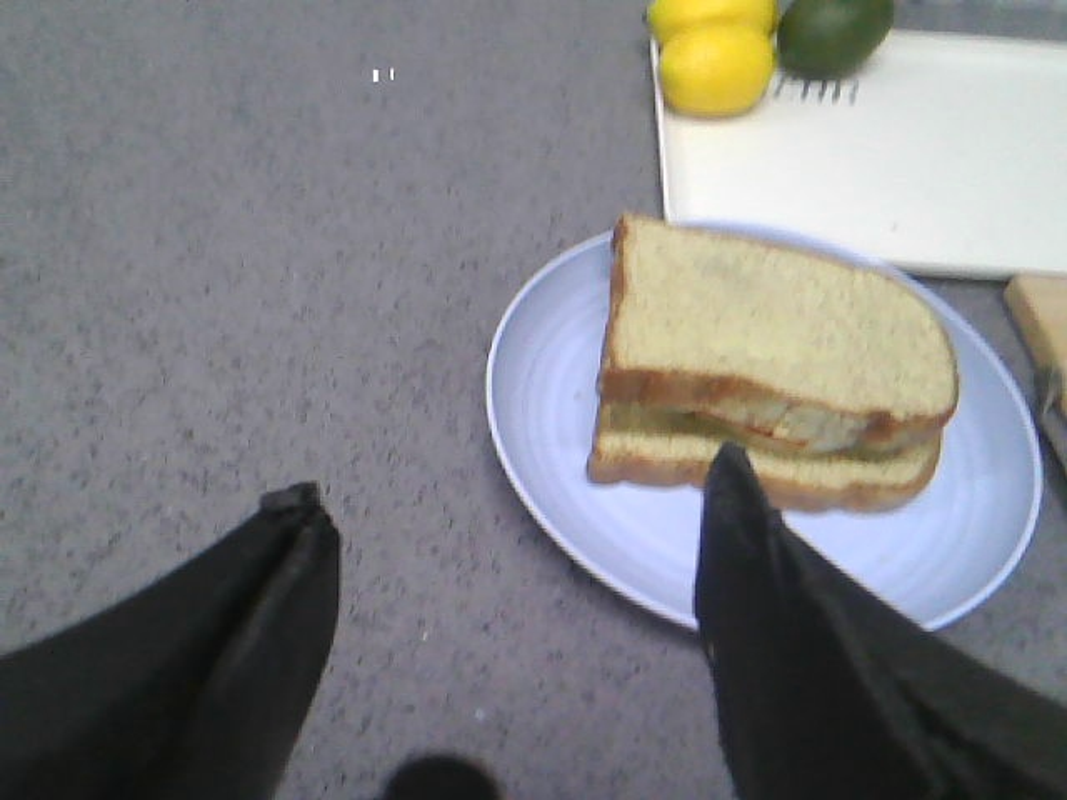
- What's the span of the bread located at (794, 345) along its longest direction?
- Approximately 5.4 in
